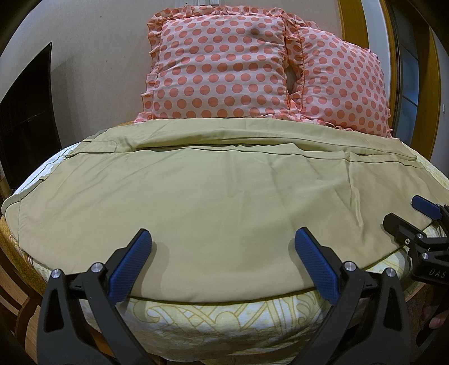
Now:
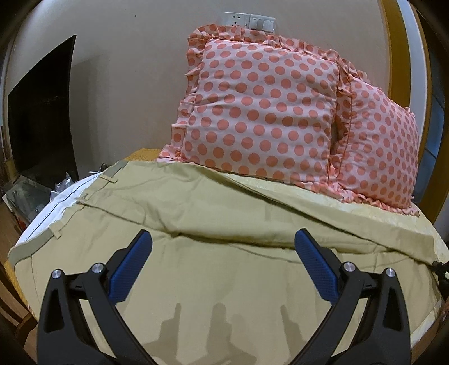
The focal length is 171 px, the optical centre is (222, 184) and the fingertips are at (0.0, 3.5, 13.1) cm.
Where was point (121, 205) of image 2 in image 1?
[98, 145]
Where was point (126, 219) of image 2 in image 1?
[101, 152]
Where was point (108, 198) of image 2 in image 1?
[88, 145]
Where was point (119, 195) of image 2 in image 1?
[96, 141]
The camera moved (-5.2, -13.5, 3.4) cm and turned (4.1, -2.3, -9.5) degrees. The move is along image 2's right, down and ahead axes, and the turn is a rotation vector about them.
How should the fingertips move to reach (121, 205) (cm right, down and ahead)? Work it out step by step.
Match in image 1: (98, 145)
Lens distortion: too large to triangulate
Depth ≈ 26.2 cm
Right of the camera ≈ -17.8 cm
Down from the camera ≈ 3.6 cm
From the fingertips = (right, down, depth) - fingertips = (-17.8, 3.6, 26.2) - (0.0, 3.5, 13.1) = (-17.8, 0.1, 13.1) cm
Between the fingers? no
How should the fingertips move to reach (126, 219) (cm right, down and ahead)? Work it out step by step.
Match in image 1: (101, 152)
Lens distortion: too large to triangulate
Depth ≈ 24.5 cm
Right of the camera ≈ -15.8 cm
Down from the camera ≈ 5.8 cm
From the fingertips = (right, down, depth) - fingertips = (-15.8, 5.8, 24.5) - (0.0, 3.5, 13.1) = (-15.8, 2.3, 11.4) cm
Between the fingers? no
